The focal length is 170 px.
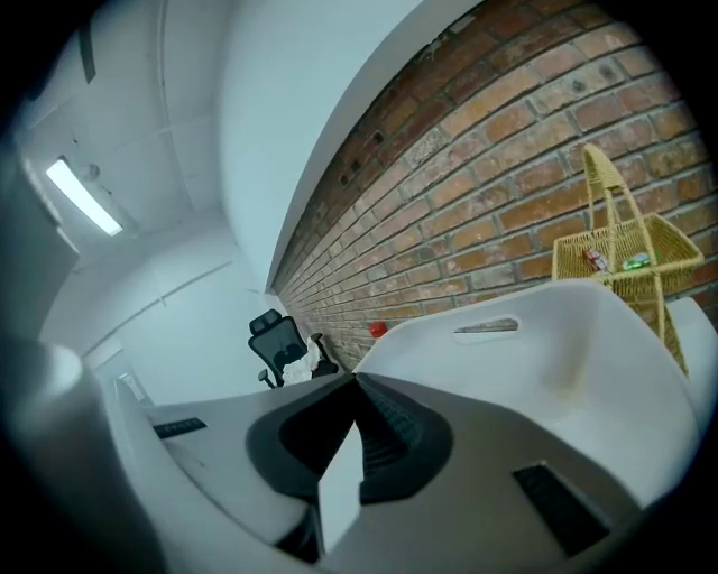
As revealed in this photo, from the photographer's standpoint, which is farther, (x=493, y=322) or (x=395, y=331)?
(x=395, y=331)

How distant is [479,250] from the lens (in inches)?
13.29

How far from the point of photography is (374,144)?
0.384m

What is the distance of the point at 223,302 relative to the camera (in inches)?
77.05

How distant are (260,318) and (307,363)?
2.123 ft

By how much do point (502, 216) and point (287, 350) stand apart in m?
1.743

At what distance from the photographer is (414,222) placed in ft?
1.401

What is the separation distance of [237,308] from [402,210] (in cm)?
246.9

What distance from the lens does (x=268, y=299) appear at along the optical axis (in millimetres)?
2268

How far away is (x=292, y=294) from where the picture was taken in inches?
64.90

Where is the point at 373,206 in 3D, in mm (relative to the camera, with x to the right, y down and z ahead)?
(46, -244, 499)

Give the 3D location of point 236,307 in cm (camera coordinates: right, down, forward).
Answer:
(-169.4, 31.9, 203.2)

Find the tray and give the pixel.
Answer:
(582, 338)

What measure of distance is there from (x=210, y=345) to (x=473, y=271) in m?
2.793

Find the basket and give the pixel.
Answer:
(628, 251)

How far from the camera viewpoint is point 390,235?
1.657 ft

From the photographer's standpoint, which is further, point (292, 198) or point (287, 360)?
point (287, 360)

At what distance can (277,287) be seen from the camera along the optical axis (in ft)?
6.825

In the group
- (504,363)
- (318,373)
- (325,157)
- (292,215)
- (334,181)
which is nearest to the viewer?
(504,363)
